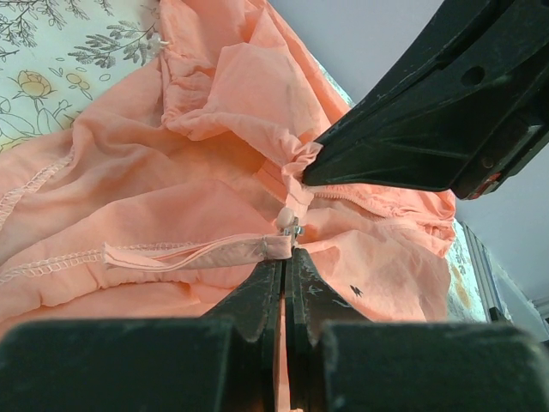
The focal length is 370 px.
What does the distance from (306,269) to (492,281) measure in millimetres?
679

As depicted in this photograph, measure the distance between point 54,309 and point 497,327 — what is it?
6.46 inches

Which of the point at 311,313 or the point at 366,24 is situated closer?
the point at 311,313

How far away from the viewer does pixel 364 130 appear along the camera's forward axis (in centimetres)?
15.5

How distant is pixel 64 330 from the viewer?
3.4 cm

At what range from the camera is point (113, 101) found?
0.767 ft

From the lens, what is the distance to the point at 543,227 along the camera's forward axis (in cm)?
69.6

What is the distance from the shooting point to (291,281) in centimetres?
10.4

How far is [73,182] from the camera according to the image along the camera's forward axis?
194 millimetres

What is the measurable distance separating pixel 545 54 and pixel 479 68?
2.3cm

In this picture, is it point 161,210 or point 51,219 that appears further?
point 161,210

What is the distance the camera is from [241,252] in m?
0.126

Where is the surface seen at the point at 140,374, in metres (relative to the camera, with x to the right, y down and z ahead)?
(-0.011, 0.014, 0.031)

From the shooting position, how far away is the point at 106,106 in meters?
0.227

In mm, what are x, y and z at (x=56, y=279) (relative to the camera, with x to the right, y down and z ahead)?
(-89, 30, 154)

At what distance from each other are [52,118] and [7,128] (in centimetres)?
2.5

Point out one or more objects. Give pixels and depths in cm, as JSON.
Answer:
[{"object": "jacket", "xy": [99, 189], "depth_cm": 19.9}]
